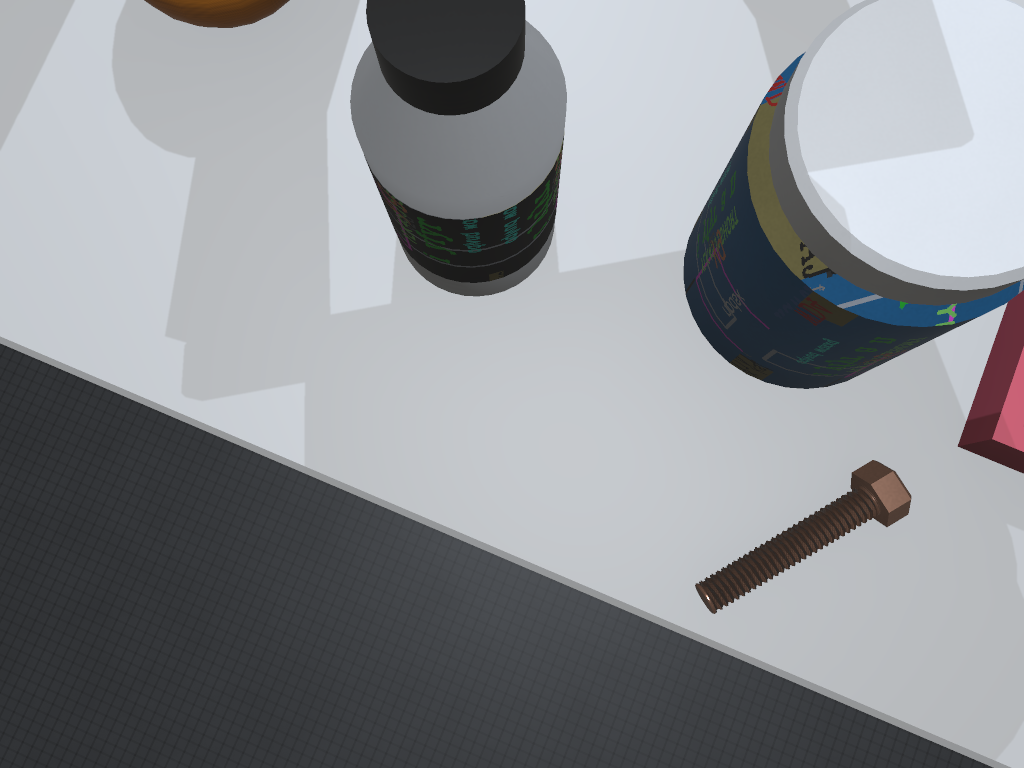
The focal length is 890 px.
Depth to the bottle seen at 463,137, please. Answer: About 184 millimeters.
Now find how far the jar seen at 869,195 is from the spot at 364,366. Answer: About 155 millimeters.
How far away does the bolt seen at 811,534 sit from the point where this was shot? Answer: About 251 millimeters.
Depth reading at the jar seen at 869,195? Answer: About 171 millimeters.
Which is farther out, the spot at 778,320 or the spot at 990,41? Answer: The spot at 778,320.
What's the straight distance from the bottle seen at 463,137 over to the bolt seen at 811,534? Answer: About 148 millimeters.
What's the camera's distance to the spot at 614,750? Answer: About 914 millimeters.
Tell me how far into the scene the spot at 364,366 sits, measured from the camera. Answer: About 272 millimeters.
